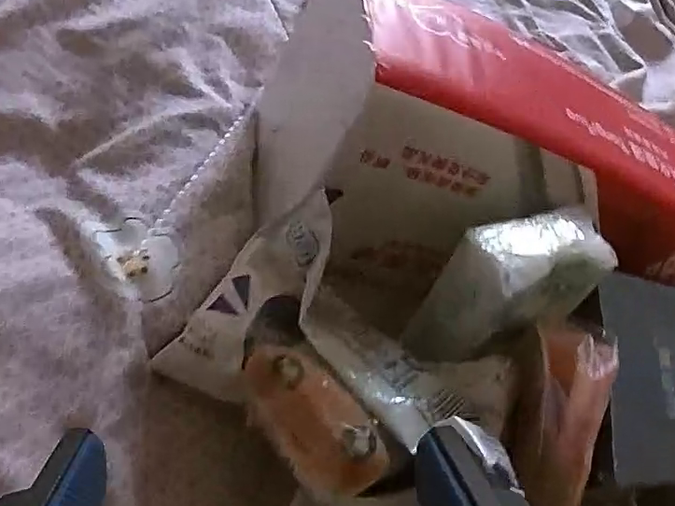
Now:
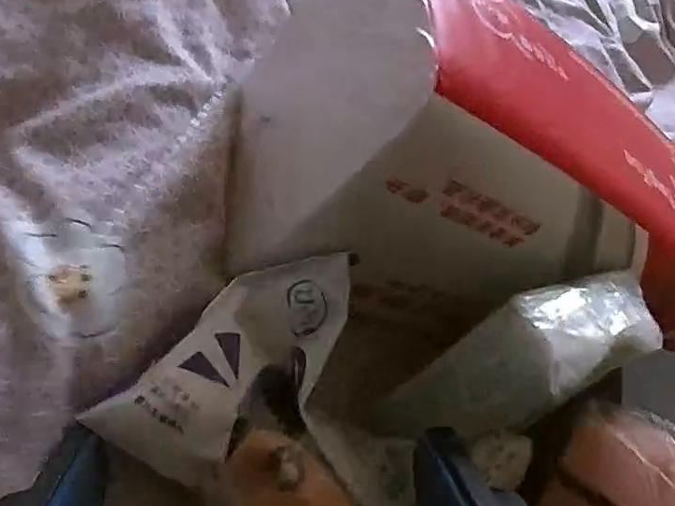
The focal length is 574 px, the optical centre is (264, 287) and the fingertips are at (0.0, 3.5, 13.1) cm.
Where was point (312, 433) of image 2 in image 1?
[310, 340]
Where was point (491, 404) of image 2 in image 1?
[465, 319]
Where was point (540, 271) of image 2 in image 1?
[500, 213]
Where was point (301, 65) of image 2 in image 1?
[293, 82]
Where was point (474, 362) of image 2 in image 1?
[449, 289]
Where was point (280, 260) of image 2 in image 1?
[284, 216]
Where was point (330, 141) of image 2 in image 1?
[317, 133]
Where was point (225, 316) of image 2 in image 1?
[242, 264]
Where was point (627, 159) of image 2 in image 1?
[570, 115]
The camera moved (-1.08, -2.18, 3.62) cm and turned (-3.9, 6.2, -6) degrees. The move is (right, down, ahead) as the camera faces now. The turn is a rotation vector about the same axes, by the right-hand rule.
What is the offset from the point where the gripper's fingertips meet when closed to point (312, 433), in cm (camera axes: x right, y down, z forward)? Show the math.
In image 1: (310, 340)
Lens distortion: small
With the camera's turn undone = (310, 340) rotated by (3.9, -6.2, 6) degrees = (244, 302)
Disparity in y = 302 - 433 = -131 px
Pixels from centre = 302 - 287 = 15 px
Depth = (focal length × move down - pixels from centre × move ahead) / disparity = (574 × (-2.18) - 15 × 3.62) / (-131) = (-1251.32 - 54.3) / (-131) = -1305.62 / (-131) = 10.0 cm
Right of the camera = (x - centre x) × depth / focal length = (312 - 264) × 10.0 / 574 = 0.8 cm
Down from the camera = (y - centre y) × depth / focal length = (433 - 287) × 10.0 / 574 = 2.5 cm
From the fingertips = (right, down, depth) - fingertips = (0.8, 2.5, 10.0) - (0.0, 3.5, 13.1) = (0.8, -1.0, -3.1) cm
Would the fingertips close on that exact spot? maybe
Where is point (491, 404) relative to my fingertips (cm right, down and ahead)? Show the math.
In image 1: (465, 319)
Lens distortion: significant, but it mostly cancels in the depth
With the camera's turn undone = (465, 319) rotated by (3.9, -6.2, 6) degrees = (395, 297)
Disparity in y = 297 - 404 = -107 px
Pixels from centre = 297 - 287 = 10 px
Depth = (focal length × move down - pixels from centre × move ahead) / disparity = (574 × (-2.18) - 10 × 3.62) / (-107) = (-1251.32 - 36.2) / (-107) = -1287.52 / (-107) = 12.0 cm
Right of the camera ≈ 5.1 cm
Down from the camera ≈ 2.7 cm
From the fingertips = (right, down, depth) - fingertips = (5.1, 2.7, 12.0) - (0.0, 3.5, 13.1) = (5.1, -0.8, -1.1) cm
Would the fingertips close on that exact spot? no
